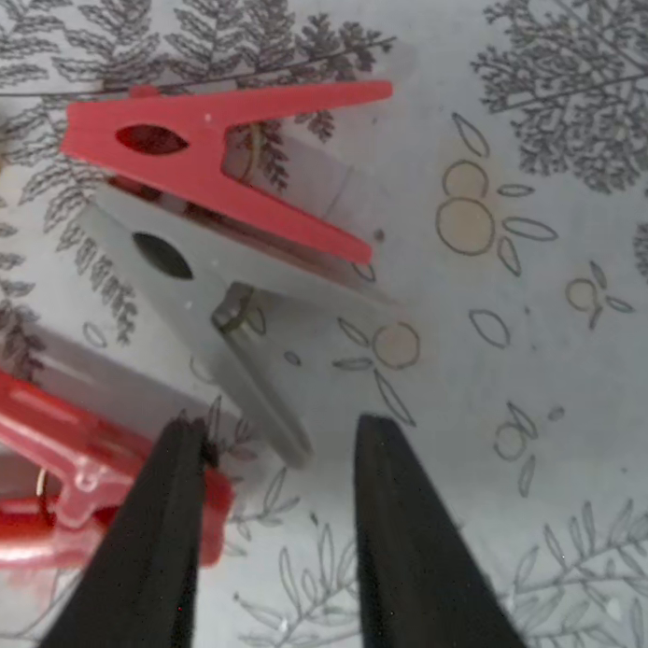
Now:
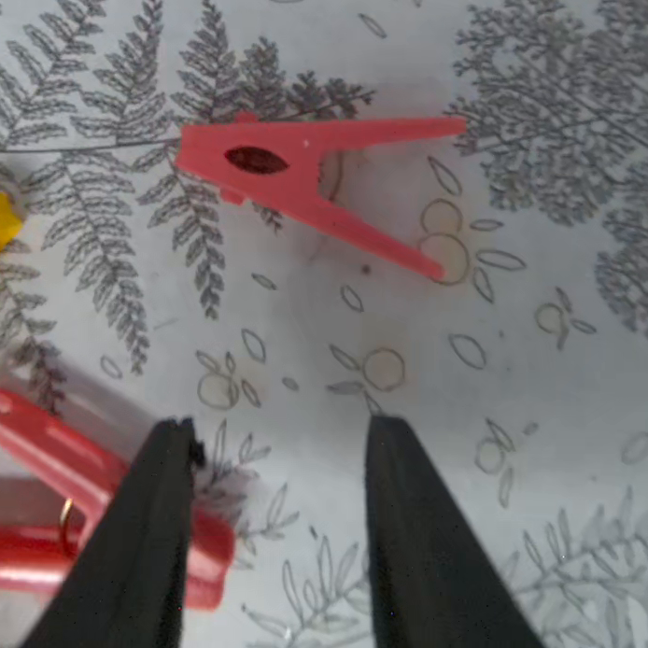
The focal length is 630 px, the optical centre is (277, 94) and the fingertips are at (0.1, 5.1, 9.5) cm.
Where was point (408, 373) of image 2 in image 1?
[423, 351]
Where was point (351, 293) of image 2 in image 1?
[362, 262]
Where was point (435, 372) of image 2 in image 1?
[453, 349]
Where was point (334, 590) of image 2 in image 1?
[336, 581]
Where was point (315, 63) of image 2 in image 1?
[328, 5]
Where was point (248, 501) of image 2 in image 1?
[244, 484]
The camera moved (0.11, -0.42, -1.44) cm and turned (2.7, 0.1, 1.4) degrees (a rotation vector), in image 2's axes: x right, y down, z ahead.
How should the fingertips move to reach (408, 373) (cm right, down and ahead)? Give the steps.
In image 1: (423, 351)
Lens distortion: small
Corrected for the turn = (423, 351) rotated by (-2.7, -0.1, -1.4) degrees = (432, 382)
Disparity in x = 432 − 408 = 24 px
Pixels from centre = 432 − 277 = 155 px
Depth = (focal length × move right − pixels from centre × move ahead) / disparity = (630 × 0.11 − 155 × (-1.44)) / 24 = (69.3 − (-223.2)) / 24 = 292.5 / 24 = 12.2 cm
Right of the camera ≈ 2.5 cm
Down from the camera ≈ 5.0 cm
Offset = (right, down, depth) − fingertips = (2.5, 5.0, 12.2) − (0.1, 5.1, 9.5) = (2.4, -0.1, 2.7) cm
Between the fingers? no
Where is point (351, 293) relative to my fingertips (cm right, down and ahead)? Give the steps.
In image 1: (362, 262)
Lens distortion: small, but non-square pixels can throw off triangulation
Depth ≈ 12.9 cm
Right of the camera ≈ 1.5 cm
Down from the camera ≈ 3.8 cm
Offset = (right, down, depth) − fingertips = (1.5, 3.8, 12.9) − (0.1, 5.1, 9.5) = (1.4, -1.3, 3.4) cm
Between the fingers? no
